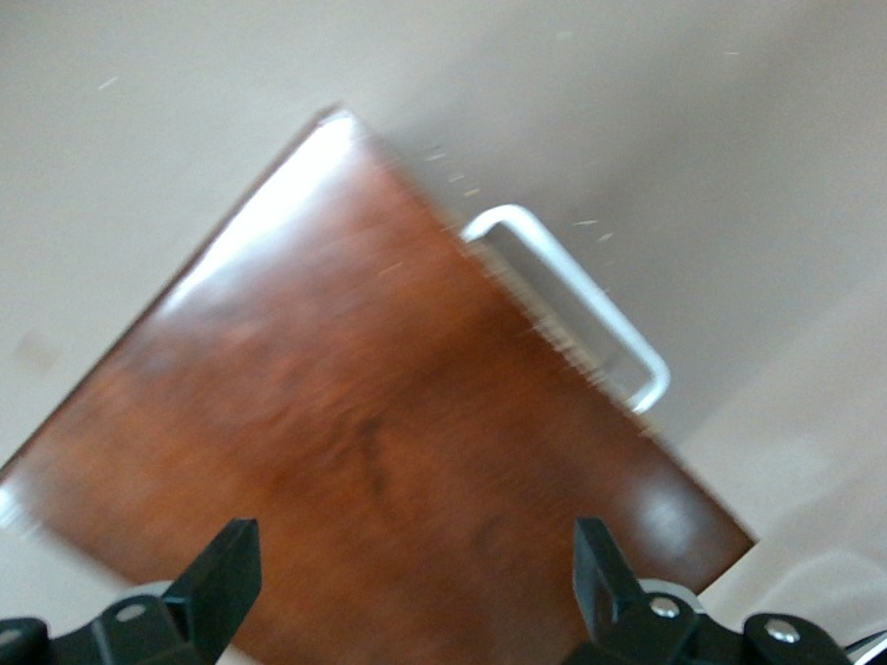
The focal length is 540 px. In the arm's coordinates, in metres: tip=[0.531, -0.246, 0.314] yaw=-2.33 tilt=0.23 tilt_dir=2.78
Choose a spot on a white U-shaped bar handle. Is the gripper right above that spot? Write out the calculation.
White U-shaped bar handle: pixel (516, 218)
Going straight down, the gripper lands at: (406, 395)
Error right in the picture ≈ 0.069 m
Error up in the picture ≈ 0.081 m
Picture right, in the arm's axes = (cos(yaw), sin(yaw)) = (cos(-2.33), sin(-2.33)) = (-0.688, -0.725)
Picture up, in the arm's axes = (-sin(yaw), cos(yaw)) = (0.725, -0.688)
Move = error right · picture right + error up · picture up = 0.069 · (-0.688, -0.725) + 0.081 · (0.725, -0.688) = (0.011, -0.106) m
New position = tip + move = (0.531, -0.246) + (0.011, -0.106) = (0.542, -0.352) m
Length of the move = √(0.011² + (-0.106)²) = 0.107 m
Lined up (within 0.02 m)? 0.107 ≥ 0.02, so no
